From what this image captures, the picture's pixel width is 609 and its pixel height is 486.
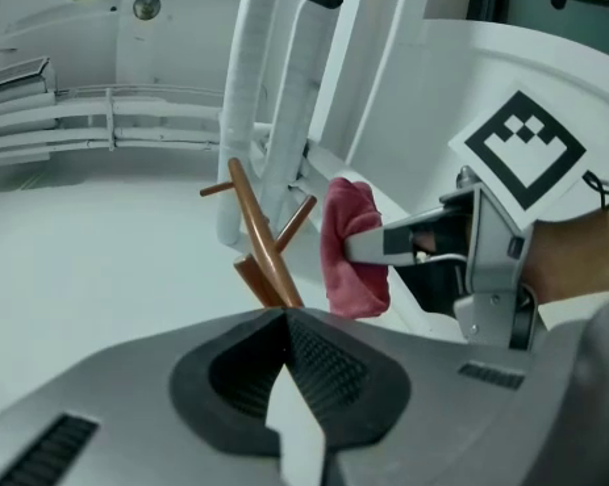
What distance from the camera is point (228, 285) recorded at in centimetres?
72.6

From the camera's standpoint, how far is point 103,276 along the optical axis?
0.549 m

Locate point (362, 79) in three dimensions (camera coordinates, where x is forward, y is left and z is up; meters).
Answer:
(0.569, -0.229, 0.584)

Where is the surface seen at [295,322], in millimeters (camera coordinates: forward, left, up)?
(103, 4, -42)

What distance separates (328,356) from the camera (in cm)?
7.8

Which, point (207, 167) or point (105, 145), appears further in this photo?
point (207, 167)

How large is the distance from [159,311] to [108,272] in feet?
0.971

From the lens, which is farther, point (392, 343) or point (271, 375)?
point (271, 375)

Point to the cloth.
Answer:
(338, 226)

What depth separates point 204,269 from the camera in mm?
735

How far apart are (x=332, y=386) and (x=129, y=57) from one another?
1.859m

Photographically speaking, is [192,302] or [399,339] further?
[192,302]

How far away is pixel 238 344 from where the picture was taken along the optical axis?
0.243 ft

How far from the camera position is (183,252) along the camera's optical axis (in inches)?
29.60

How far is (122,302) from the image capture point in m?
0.527

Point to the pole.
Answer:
(261,252)

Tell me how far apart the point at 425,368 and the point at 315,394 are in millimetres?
55

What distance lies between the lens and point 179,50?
0.829 m

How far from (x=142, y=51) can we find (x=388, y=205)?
1782mm
